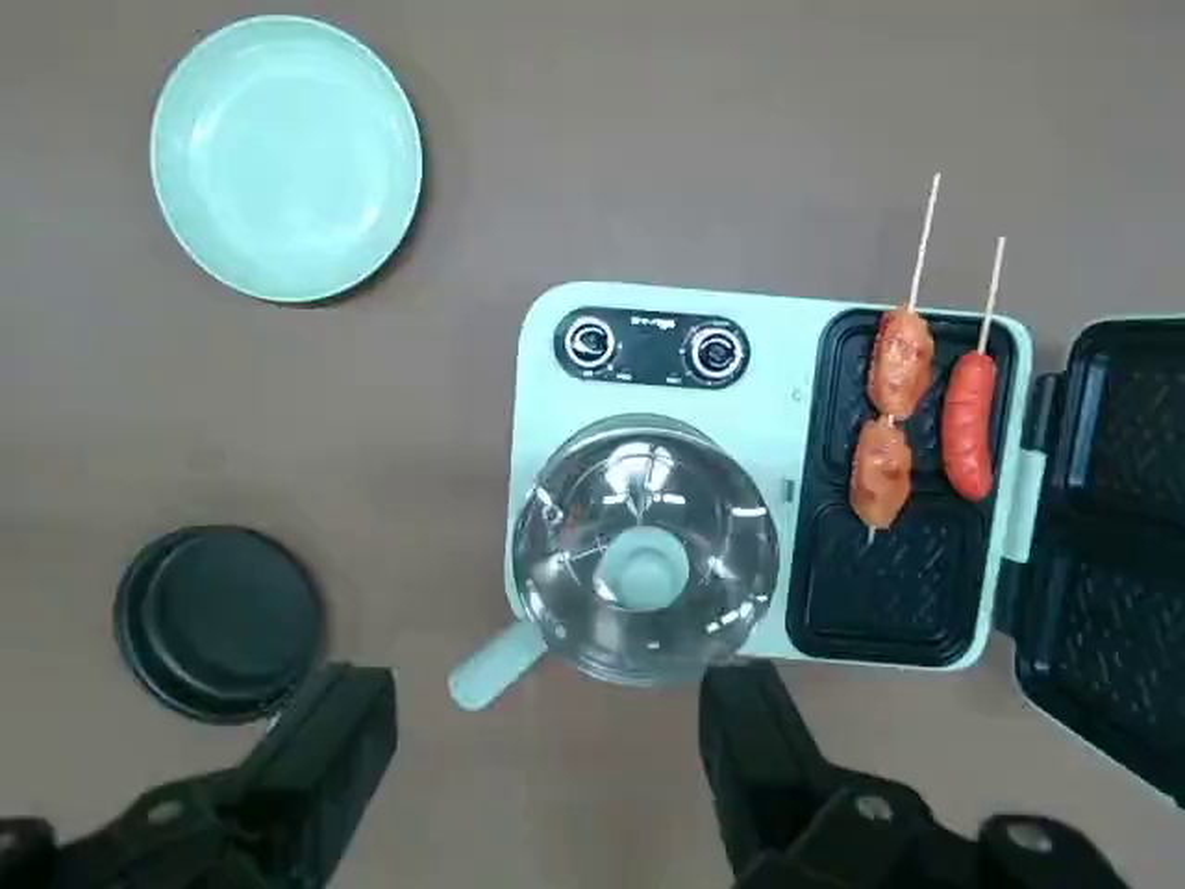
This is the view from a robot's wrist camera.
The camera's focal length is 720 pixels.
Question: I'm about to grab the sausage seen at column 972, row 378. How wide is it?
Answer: 0.030m

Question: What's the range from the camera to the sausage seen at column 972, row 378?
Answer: 0.480m

